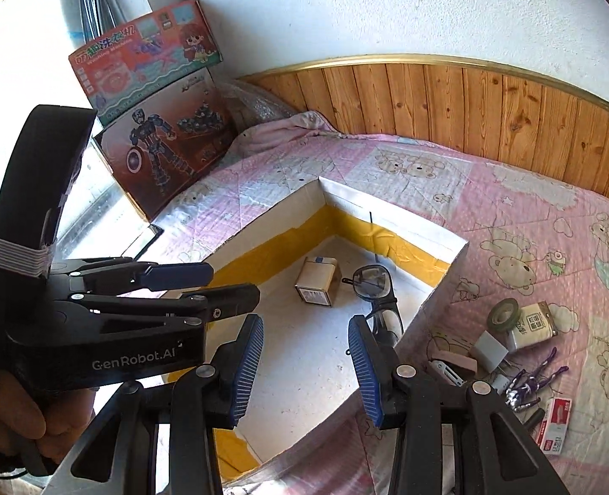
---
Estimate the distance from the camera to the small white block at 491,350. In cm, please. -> 22.3 centimeters.
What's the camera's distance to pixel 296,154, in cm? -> 69.5 centimeters.
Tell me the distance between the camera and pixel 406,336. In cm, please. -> 19.1 centimeters.
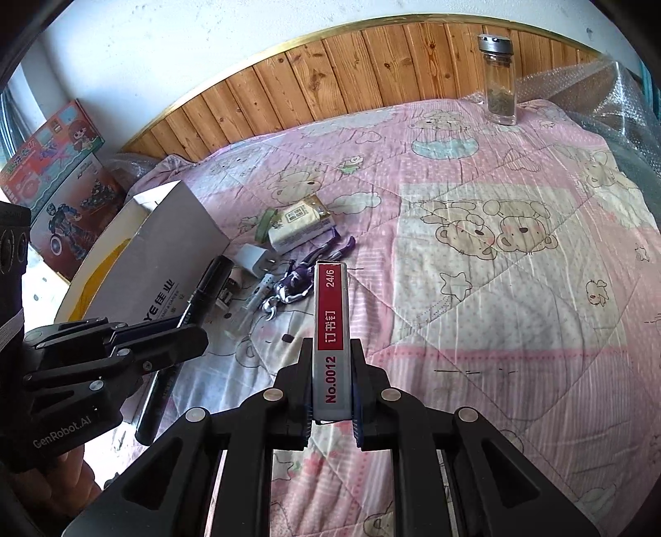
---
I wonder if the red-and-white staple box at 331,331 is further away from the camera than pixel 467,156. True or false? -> False.
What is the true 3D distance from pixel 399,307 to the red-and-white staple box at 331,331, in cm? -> 12.5 centimeters.
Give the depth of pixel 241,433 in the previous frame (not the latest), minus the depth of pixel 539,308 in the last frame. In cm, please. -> 9.4 centimeters.
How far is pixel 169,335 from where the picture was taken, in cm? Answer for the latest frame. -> 10.8 centimeters.
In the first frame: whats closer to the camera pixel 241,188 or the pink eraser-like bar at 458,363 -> The pink eraser-like bar at 458,363.
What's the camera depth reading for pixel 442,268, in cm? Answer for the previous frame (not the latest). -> 26.3 centimeters.
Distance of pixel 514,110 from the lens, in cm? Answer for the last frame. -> 30.8 centimeters.
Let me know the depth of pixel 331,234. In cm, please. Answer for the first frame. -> 42.4 centimeters.
